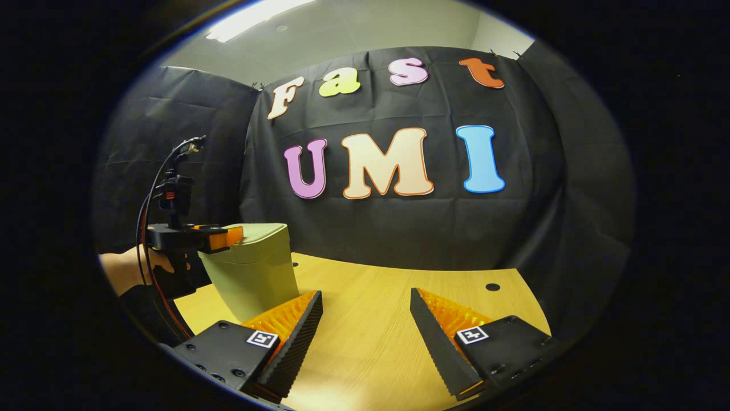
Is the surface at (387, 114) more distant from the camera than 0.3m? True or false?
true
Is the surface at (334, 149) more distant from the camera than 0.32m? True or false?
true
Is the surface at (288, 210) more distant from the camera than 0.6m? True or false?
true
